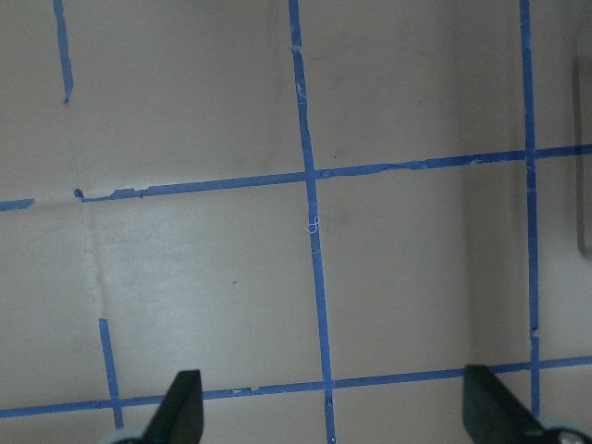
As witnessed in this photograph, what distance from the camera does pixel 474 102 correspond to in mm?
451

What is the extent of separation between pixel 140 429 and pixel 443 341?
36.4 centimetres

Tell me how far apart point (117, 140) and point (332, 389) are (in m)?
0.365

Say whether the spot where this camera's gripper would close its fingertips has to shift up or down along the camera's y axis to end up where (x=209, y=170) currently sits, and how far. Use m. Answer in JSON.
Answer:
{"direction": "up", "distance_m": 0.114}

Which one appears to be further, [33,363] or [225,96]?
[33,363]

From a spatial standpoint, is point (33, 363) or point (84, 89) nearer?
point (84, 89)

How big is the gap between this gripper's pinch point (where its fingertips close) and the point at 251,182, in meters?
0.324

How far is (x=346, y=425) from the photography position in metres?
0.502

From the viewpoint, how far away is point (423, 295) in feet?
1.574

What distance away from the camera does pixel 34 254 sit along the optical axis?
46.9 cm

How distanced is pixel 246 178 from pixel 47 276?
0.803ft

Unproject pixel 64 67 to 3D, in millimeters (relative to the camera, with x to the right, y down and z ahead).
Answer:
(-242, -161, 444)

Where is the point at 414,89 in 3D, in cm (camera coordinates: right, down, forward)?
(12.3, -14.0, 44.9)

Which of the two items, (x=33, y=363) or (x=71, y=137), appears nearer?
(x=71, y=137)

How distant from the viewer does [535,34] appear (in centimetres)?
44.2

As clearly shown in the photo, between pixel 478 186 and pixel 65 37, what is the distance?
46.1 cm

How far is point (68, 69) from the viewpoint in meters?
0.445

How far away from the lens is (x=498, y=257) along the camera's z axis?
474mm

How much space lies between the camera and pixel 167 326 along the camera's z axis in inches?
19.00

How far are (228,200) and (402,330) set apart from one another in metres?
0.243

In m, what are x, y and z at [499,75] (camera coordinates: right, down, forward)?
(0.211, -0.154, 0.447)

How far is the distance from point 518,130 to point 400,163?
129 millimetres

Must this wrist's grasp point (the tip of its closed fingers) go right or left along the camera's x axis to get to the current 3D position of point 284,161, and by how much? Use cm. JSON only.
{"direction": "left", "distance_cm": 2.6}

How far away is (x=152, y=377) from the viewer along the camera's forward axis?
490 millimetres

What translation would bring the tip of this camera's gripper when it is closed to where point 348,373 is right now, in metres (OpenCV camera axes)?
(0.046, 0.114, 0.332)
